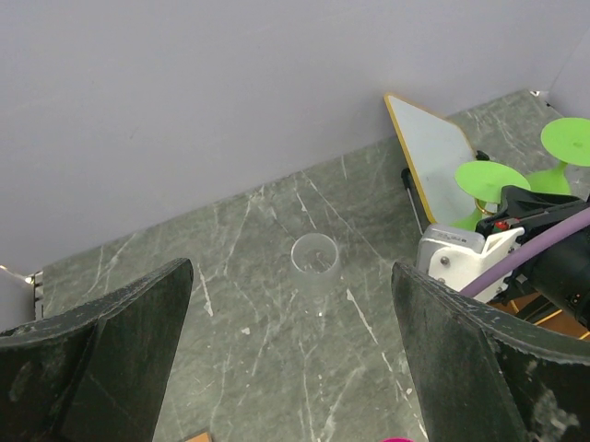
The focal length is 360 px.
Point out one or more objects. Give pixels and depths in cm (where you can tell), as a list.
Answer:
- white diamond panel (433, 148): 62.5 cm
- small clear tumbler (313, 257)
- table (241, 369): 54.7 cm

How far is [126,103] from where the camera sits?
1.632 feet

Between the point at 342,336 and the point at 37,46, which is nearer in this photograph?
the point at 37,46

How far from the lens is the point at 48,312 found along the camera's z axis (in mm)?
622

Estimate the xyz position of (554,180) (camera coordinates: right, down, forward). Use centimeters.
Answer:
(32.6, -5.3, 44.7)

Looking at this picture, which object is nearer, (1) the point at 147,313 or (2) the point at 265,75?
(1) the point at 147,313

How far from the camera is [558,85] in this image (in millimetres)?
800

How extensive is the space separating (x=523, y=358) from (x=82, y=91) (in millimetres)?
545

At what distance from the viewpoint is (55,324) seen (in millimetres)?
82

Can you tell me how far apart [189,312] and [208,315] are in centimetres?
3.4

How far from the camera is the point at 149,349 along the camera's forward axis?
0.108 m

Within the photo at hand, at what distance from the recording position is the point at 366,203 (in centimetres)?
69.0

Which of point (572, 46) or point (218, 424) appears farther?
point (572, 46)

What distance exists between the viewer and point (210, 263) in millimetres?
649

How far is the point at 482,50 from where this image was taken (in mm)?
673

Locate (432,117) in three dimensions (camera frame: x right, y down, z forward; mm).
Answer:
(271, -207, 700)

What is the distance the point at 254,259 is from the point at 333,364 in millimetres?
223

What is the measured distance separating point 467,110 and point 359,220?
387 mm
